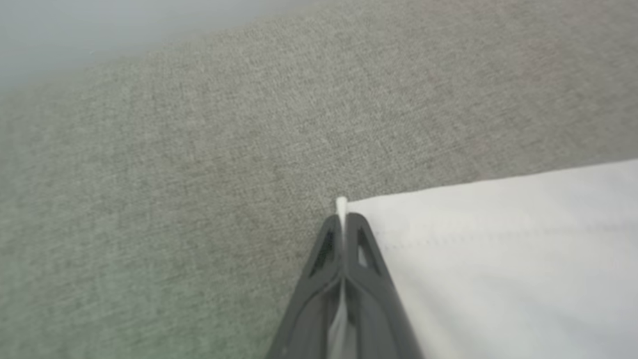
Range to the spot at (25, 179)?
That's 4.0 in.
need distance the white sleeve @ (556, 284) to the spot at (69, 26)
roughly 12.7 in
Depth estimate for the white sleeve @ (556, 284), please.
About 3.1 in.
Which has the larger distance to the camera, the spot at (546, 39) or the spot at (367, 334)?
That's the spot at (546, 39).
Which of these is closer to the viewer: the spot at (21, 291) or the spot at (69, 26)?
The spot at (21, 291) is in front.
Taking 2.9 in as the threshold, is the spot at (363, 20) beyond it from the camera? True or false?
True
